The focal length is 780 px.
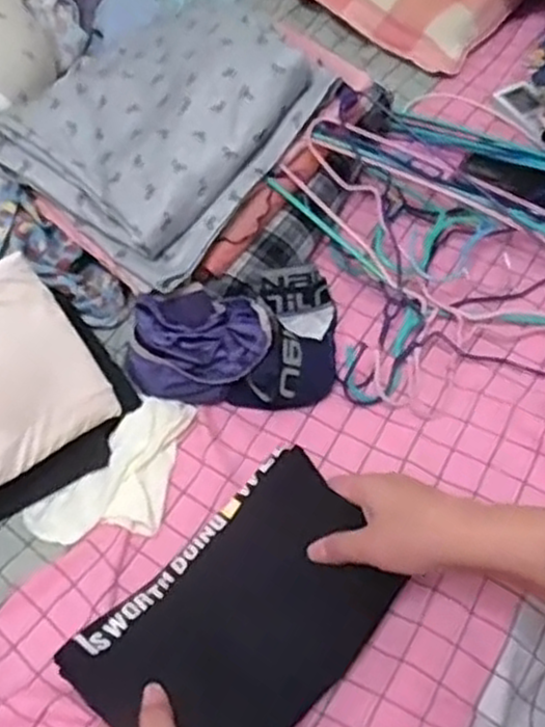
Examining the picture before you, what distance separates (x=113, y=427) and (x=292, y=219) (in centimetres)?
26.6

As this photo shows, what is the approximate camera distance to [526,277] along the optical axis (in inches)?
29.76

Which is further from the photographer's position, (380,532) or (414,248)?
(414,248)

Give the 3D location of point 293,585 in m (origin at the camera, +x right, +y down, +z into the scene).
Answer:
(0.016, 0.170, 0.604)

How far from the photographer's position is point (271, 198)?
0.76 m

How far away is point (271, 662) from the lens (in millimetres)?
581

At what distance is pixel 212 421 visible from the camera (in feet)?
2.32

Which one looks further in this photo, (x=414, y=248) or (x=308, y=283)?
(x=414, y=248)

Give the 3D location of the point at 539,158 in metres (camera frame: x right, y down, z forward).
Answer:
(0.282, -0.217, 0.817)

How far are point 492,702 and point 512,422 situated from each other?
0.23 metres

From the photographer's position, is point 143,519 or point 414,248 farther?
point 414,248

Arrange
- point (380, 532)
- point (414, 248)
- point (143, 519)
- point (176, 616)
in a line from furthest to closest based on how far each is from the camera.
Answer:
point (414, 248), point (143, 519), point (176, 616), point (380, 532)

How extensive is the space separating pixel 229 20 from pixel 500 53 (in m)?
0.34

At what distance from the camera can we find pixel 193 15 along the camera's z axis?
2.532 ft

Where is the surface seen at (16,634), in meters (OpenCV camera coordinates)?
(-0.198, 0.209, 0.611)

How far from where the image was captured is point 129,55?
0.78 meters

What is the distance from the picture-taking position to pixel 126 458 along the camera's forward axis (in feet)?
2.25

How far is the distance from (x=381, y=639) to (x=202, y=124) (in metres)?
0.47

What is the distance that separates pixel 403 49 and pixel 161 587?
71.1 centimetres

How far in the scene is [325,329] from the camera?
2.396 feet

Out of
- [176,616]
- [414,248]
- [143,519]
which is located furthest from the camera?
[414,248]

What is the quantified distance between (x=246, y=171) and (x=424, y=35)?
14.53 inches

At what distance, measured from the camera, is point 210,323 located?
73.8 centimetres
